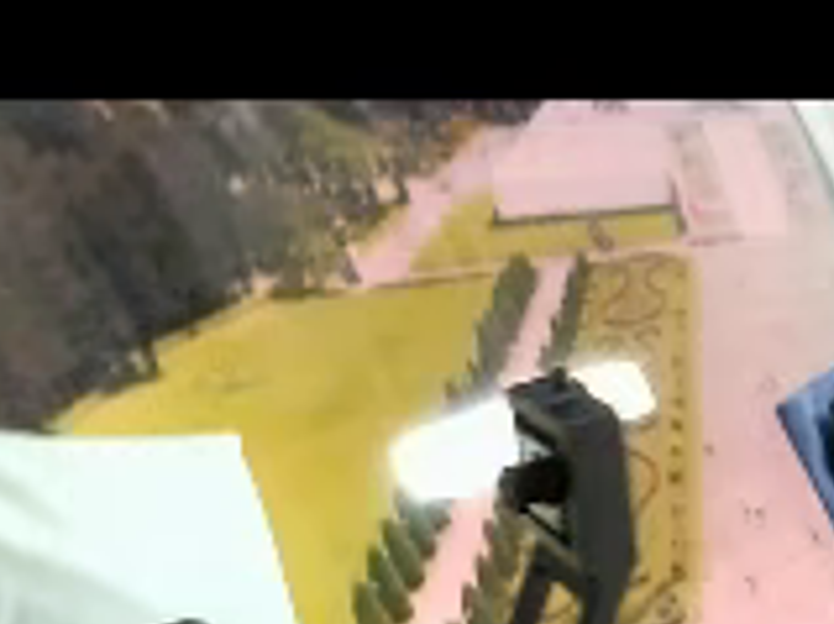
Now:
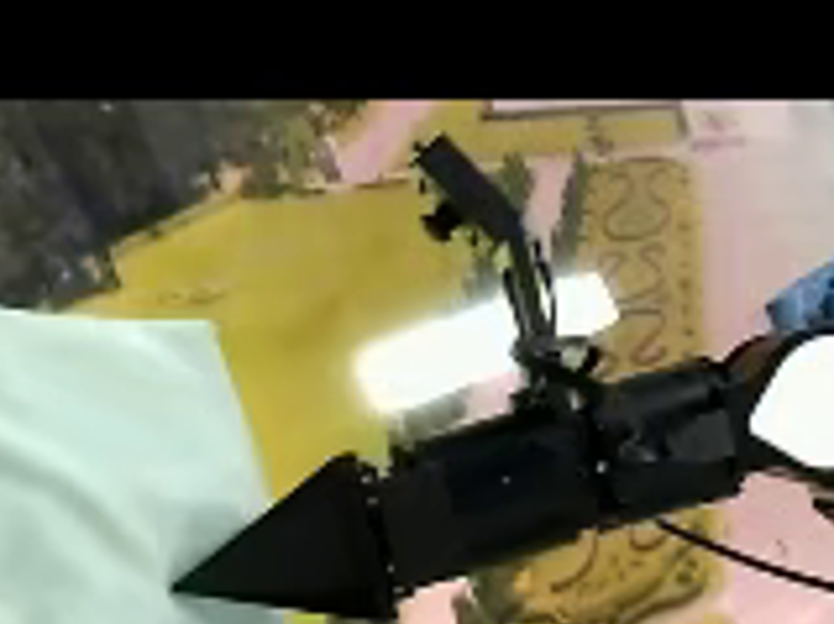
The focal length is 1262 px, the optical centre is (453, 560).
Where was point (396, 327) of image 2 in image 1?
[414, 416]
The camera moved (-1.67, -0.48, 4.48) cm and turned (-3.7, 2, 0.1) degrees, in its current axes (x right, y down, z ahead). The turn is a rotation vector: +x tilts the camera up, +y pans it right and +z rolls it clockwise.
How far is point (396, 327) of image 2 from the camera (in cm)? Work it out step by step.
Match in image 1: (414, 416)
Lens distortion: small
Without the rotation = (414, 416) rotated by (3.7, -2, -0.1) degrees = (369, 332)
Parallax in x = 369 - 396 = -27 px
Pixels from centre = 369 - 453 = -84 px
Depth = (focal length · move right - pixels from centre · move ahead) / parallax = (1262 · (-1.67) - (-84) · 4.48) / (-27) = (-2107.54 - (-376.32)) / (-27) = -1731.22 / (-27) = 64.1 cm
